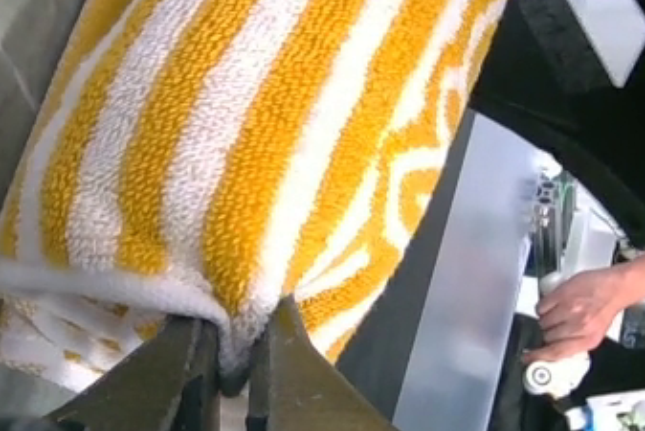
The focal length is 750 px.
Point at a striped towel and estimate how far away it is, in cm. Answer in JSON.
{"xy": [255, 104], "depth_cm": 13.6}
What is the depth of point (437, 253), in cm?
49.1
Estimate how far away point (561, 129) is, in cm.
22.6
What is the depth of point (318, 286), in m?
0.141
